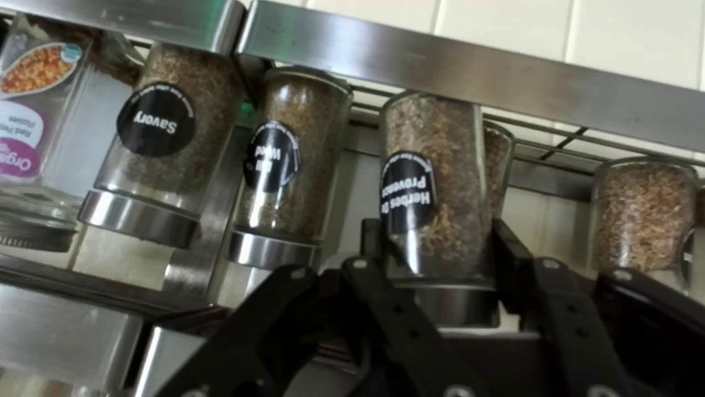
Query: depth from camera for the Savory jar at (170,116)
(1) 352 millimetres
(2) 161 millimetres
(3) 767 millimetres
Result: 2
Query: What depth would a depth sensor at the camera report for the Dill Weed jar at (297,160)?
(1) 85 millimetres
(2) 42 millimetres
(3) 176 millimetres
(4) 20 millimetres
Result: 3
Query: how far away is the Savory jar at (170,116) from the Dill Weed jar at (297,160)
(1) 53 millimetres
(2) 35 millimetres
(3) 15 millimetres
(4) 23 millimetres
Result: 1
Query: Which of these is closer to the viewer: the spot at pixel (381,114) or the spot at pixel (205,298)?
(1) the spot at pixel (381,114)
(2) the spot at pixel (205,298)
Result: 1
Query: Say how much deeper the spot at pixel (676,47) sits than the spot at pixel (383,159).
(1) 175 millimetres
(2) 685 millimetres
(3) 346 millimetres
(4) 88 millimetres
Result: 4
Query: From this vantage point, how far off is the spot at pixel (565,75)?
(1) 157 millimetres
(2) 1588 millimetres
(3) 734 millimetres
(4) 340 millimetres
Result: 1
